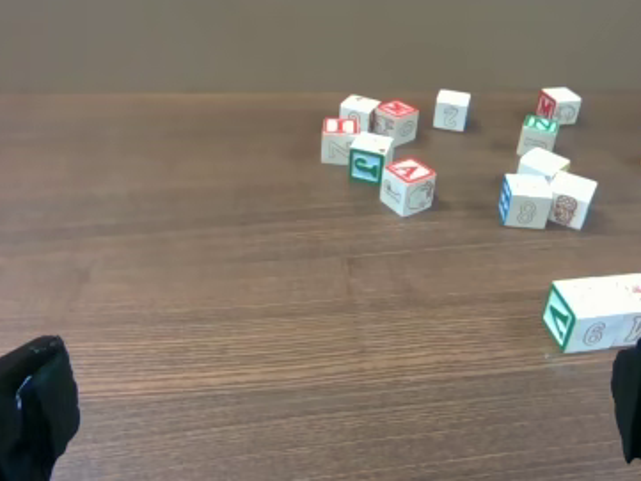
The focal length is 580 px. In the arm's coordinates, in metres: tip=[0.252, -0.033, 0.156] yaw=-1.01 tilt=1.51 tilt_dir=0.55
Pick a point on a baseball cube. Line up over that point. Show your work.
Baseball cube: pixel (524, 196)
Spot straight below the gripper: below the image
Error right in the image ≈ 0.132 m
Error up in the image ≈ 0.282 m
Image right, in the arm's axes = (cos(yaw), sin(yaw)) = (cos(-1.01), sin(-1.01)) = (0.532, -0.847)
Image up, in the arm's axes = (-sin(yaw), cos(yaw)) = (0.847, 0.532)
Move = error right · image right + error up · image up = 0.132 · (0.532, -0.847) + 0.282 · (0.847, 0.532) = (0.309, 0.038) m
Goal = tip + move = (0.252, -0.033) + (0.309, 0.038) = (0.561, 0.005) m
Length of the move = √(0.309² + 0.038²) = 0.311 m
Lined up before moving (within 0.02 m)? 0.311 ≥ 0.02, so no
